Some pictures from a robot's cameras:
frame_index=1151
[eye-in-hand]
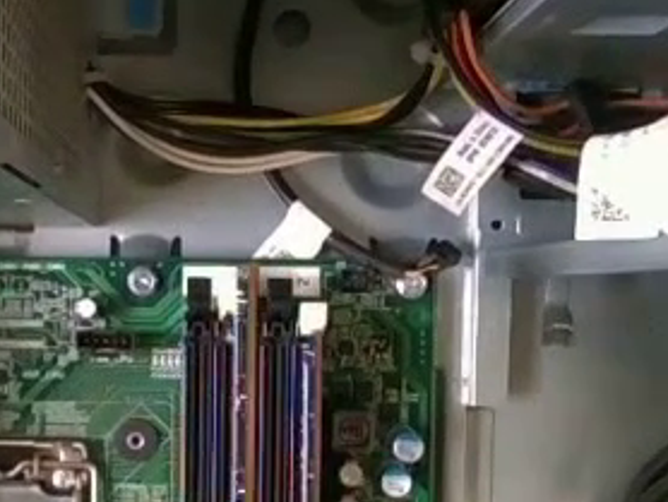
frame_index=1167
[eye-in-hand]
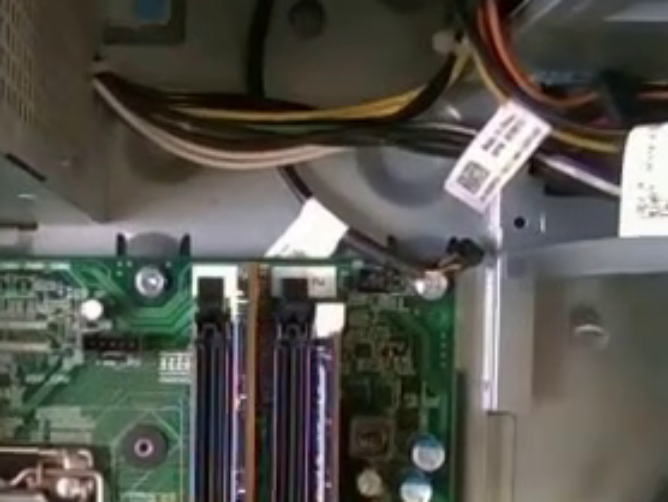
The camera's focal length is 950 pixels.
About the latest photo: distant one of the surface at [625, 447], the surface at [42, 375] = the surface at [625, 447]
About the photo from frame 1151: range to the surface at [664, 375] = 28.9 cm
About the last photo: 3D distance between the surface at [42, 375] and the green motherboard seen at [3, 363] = 1.1 cm
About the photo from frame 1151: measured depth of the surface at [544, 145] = 24.4 cm
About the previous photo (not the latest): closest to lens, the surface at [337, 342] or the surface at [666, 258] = the surface at [666, 258]
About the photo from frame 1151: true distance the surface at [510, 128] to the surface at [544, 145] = 1.2 cm
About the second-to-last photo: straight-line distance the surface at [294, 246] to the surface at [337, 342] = 2.9 cm
